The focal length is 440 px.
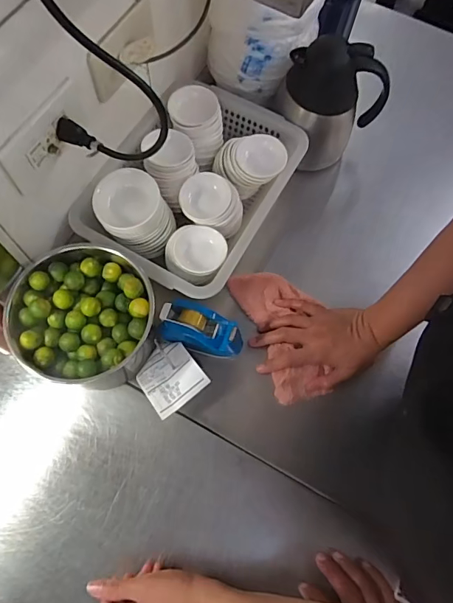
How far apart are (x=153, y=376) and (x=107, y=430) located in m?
0.10

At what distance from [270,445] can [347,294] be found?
276 millimetres

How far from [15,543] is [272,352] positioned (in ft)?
1.32

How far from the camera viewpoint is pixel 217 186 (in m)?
0.62

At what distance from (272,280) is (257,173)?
0.512 ft

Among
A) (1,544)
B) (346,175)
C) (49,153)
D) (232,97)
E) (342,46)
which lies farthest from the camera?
(346,175)

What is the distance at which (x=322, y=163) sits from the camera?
72.5cm

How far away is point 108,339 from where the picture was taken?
1.806ft

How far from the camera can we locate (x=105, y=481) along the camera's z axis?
57.1 centimetres

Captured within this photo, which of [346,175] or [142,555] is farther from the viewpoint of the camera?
[346,175]

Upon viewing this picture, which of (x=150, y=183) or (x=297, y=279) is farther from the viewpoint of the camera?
(x=297, y=279)

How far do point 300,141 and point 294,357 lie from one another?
311 millimetres

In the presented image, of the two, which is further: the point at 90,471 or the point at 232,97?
the point at 232,97

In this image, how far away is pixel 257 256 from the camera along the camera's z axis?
2.335 feet

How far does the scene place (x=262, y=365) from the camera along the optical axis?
2.036ft

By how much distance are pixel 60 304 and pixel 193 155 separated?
28.4cm

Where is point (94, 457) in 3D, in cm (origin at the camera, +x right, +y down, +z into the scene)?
(-17.5, 20.6, 58.0)

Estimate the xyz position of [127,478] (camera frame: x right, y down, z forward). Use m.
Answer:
(-0.130, 0.231, 0.574)

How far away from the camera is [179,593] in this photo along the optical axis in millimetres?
472

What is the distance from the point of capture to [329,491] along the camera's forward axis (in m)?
0.56

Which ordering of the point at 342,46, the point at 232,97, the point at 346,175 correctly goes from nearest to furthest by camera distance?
the point at 342,46
the point at 232,97
the point at 346,175

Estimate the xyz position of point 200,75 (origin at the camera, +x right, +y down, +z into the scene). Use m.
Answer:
(-0.044, -0.383, 0.744)

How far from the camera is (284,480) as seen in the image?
57.5 centimetres
